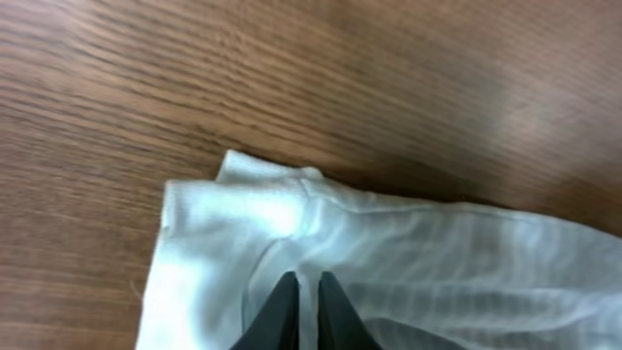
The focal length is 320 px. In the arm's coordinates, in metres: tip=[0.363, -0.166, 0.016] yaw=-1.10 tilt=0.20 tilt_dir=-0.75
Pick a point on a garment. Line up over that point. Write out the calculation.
Garment: at (493, 277)
Spot straight below the gripper: (298, 245)
Error right in the image ≈ 0.090 m
Error up in the image ≈ -0.028 m
Image right, in the arm's axes = (cos(yaw), sin(yaw)) = (cos(-1.10), sin(-1.10)) = (0.454, -0.891)
Image up, in the arm's axes = (-sin(yaw), cos(yaw)) = (0.891, 0.454)
Move = error right × image right + error up × image up = 0.090 × (0.454, -0.891) + (-0.028) × (0.891, 0.454) = (0.016, -0.093) m
Target = tip + move = (0.363, -0.166) + (0.016, -0.093) = (0.379, -0.259) m
Length of the move = √(0.016² + (-0.093)²) = 0.094 m
Lined up to begin with (within 0.02 m)? 0.094 ≥ 0.02, so no
